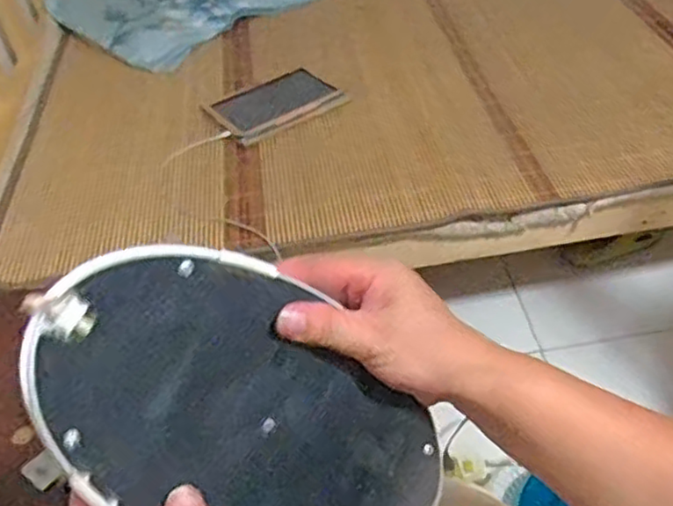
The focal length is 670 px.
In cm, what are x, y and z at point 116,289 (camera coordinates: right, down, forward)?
(-10.2, 1.7, 32.8)

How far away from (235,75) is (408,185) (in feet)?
1.63

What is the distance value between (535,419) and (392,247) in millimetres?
736

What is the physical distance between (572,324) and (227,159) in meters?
0.76

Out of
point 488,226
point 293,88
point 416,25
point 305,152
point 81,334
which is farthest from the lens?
point 416,25

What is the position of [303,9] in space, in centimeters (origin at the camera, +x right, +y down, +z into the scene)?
(-7.7, -58.7, 162.8)

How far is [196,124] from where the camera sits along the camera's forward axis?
1264 mm

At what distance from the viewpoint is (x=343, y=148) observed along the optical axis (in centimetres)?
118.6

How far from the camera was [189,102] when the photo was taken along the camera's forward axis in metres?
1.33

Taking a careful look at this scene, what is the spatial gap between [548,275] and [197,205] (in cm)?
74.7

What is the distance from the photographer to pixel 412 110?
4.105ft

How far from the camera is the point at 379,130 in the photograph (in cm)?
121.7

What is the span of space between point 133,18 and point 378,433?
141.1cm

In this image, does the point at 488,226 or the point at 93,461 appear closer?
the point at 93,461

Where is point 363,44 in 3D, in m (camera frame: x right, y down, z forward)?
(0.060, -0.450, 1.445)

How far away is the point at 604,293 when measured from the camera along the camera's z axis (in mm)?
1381

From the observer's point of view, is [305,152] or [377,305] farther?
[305,152]

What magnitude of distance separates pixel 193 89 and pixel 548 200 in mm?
738

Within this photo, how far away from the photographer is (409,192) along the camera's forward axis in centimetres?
108.3

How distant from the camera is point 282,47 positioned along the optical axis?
58.78 inches

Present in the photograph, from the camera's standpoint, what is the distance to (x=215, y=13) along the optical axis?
5.050 feet

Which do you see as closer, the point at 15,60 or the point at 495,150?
the point at 495,150

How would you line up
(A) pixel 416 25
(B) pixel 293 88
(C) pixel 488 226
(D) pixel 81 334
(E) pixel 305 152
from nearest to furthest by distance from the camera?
(D) pixel 81 334
(C) pixel 488 226
(E) pixel 305 152
(B) pixel 293 88
(A) pixel 416 25
